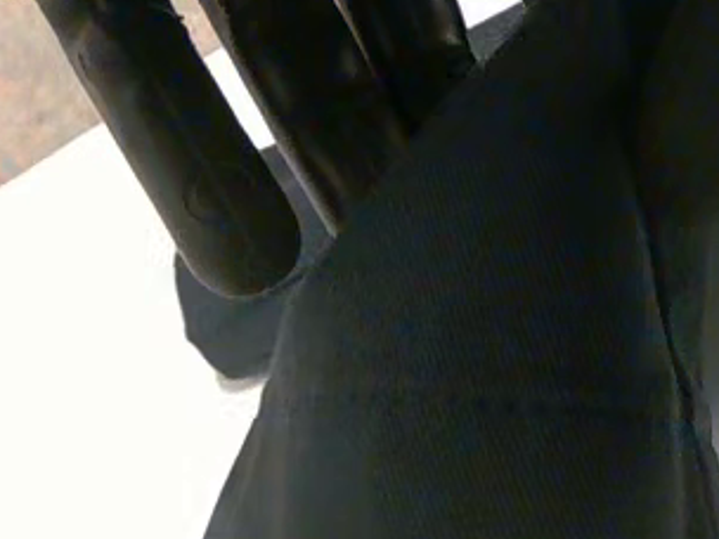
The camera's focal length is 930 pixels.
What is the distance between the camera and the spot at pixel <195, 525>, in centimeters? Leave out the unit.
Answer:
33.9
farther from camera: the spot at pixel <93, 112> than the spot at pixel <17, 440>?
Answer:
Yes
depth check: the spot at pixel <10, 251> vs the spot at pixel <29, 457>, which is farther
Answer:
spot at pixel <10, 251>
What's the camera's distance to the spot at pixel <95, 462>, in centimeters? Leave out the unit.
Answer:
40.6
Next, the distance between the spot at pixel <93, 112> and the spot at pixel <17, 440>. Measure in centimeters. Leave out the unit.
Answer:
44.0
